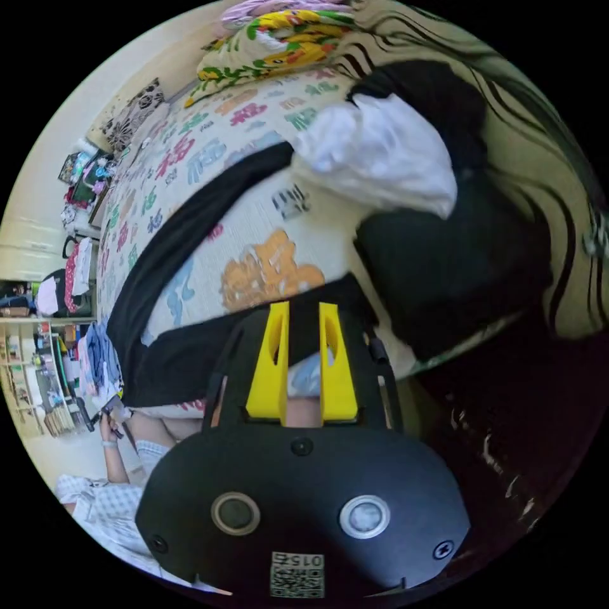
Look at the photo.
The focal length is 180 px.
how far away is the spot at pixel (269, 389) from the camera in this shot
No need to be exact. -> 0.07 m
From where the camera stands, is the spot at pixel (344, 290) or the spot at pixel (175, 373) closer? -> The spot at pixel (344, 290)
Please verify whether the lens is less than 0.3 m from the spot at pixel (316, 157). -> Yes
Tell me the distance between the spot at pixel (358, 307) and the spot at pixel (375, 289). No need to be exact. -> 0.03 m
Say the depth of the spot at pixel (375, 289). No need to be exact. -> 0.19 m
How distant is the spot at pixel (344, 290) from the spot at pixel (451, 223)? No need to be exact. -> 0.14 m
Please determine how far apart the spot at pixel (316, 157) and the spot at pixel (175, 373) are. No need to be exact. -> 0.41 m
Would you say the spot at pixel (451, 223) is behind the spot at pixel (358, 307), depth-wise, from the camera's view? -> No
